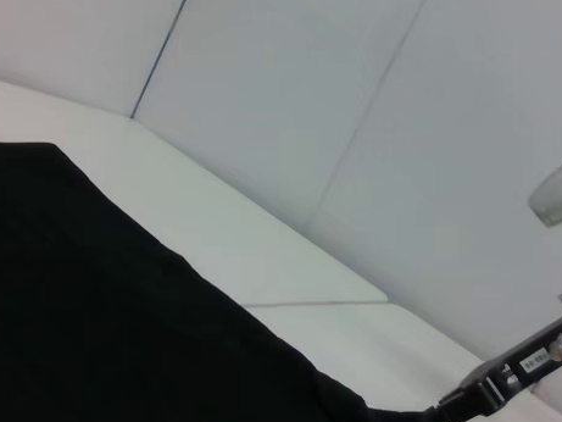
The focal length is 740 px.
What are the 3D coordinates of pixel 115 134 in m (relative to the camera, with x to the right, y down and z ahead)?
(-0.250, -0.115, 1.115)

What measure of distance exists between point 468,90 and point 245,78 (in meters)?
0.357

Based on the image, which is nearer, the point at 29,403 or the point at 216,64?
the point at 29,403

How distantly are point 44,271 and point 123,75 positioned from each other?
2.350 ft

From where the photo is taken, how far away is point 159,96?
49.37 inches

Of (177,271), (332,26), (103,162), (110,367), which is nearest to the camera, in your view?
(110,367)

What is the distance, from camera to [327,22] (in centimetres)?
111.2

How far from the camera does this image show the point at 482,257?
996 millimetres

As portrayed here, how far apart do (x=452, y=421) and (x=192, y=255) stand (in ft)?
1.016

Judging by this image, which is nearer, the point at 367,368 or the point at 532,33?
the point at 367,368

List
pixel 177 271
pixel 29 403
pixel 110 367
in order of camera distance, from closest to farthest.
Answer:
pixel 29 403, pixel 110 367, pixel 177 271

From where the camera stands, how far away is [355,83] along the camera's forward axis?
1.091 m

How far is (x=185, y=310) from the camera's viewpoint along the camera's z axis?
631 millimetres

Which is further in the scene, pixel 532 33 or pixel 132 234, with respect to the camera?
pixel 532 33

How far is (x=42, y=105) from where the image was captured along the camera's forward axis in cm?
106.4

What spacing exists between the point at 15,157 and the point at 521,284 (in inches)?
25.03

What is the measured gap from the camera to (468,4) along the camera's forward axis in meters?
1.010

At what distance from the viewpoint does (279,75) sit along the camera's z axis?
45.28 inches

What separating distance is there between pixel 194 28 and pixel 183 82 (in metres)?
0.090

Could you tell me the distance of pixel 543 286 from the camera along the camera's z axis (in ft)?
3.138

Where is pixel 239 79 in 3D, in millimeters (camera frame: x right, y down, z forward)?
(-66, -211, 1184)

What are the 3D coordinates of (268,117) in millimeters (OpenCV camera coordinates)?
(-19, -147, 1161)

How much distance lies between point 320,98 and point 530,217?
35.2 cm
